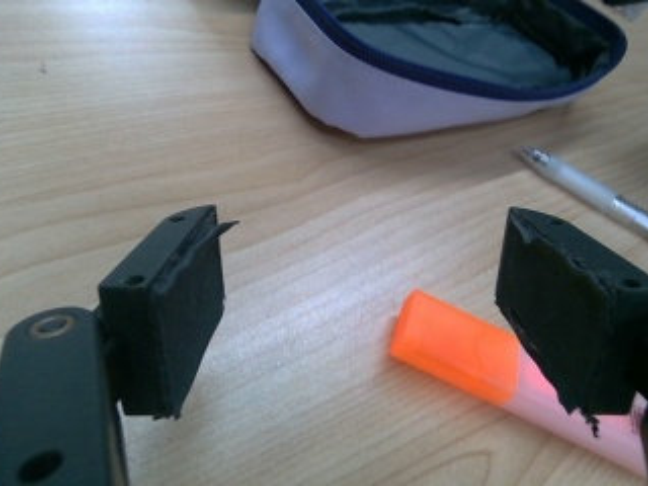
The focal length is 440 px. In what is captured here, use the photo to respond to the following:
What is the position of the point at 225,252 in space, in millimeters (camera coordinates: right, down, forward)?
(-34, 3, 154)

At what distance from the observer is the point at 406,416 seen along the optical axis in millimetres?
137

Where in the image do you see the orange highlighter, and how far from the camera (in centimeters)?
(472,355), 13.8 centimeters

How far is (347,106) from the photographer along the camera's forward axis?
0.613 ft

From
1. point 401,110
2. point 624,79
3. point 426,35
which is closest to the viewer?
point 401,110

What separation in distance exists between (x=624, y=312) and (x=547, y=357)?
0.071 feet

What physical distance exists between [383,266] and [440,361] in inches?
1.79

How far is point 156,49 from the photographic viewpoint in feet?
0.683

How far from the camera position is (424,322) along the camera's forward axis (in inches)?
5.50

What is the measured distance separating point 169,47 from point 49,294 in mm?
136

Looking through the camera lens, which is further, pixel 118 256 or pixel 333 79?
pixel 333 79

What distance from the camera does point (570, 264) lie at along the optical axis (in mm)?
81

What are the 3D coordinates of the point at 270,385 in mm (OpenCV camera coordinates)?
(-16, 43, 132)

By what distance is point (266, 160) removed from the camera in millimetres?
185

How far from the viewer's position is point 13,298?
12.7 cm

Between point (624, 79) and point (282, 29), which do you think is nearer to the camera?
point (282, 29)

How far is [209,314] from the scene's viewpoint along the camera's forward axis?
0.096 metres

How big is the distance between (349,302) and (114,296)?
9.6cm
